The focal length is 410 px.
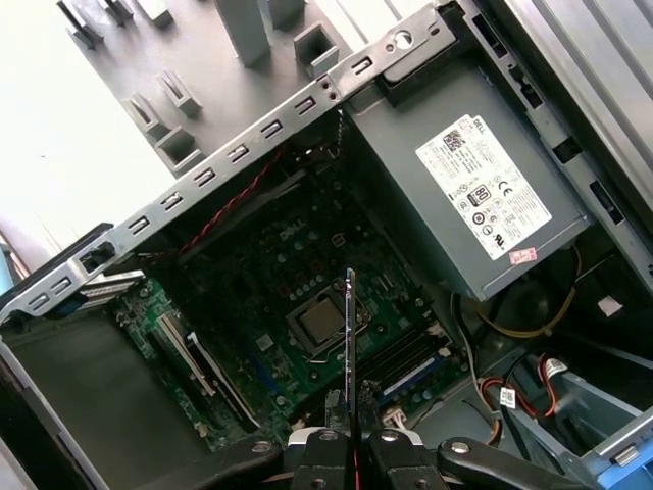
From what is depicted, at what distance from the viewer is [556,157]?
22.3 centimetres

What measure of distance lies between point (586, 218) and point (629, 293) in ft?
0.162

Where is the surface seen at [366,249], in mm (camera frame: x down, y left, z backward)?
(-1, -38, -372)

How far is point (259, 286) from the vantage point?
372 millimetres

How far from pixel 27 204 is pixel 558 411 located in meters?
0.546

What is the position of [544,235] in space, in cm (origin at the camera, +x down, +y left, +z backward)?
(-0.9, -12.5, -23.0)

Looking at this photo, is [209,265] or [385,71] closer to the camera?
[385,71]

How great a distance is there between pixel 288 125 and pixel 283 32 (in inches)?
8.51

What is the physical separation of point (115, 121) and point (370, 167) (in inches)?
10.56

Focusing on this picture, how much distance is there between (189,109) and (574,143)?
0.311 metres

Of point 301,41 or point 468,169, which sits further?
point 301,41

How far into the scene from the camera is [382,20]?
38.5 centimetres

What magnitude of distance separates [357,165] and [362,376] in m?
0.188

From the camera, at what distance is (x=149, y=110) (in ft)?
1.176

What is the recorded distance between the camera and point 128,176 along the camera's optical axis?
386 mm

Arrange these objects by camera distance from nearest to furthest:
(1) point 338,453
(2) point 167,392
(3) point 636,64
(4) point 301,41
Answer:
(1) point 338,453 < (3) point 636,64 < (4) point 301,41 < (2) point 167,392

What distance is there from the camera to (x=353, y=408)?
0.147 metres

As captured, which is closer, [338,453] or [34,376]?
[338,453]

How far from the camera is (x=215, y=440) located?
1.219ft

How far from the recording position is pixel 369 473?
11.3cm

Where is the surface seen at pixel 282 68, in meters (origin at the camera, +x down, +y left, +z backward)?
(-0.172, 0.041, -0.381)

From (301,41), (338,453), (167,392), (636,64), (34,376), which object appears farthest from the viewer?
(167,392)

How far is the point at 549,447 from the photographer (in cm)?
25.1
